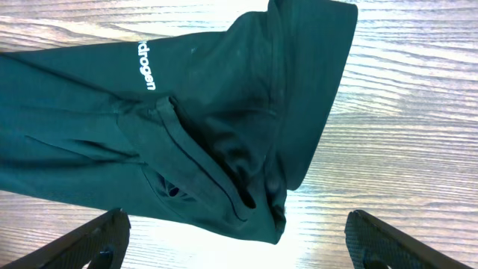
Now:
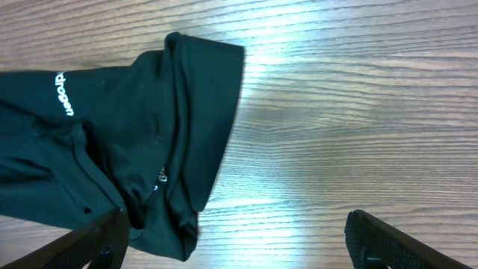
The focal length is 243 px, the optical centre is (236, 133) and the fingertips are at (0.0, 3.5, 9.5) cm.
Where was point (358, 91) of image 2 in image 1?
[389, 79]
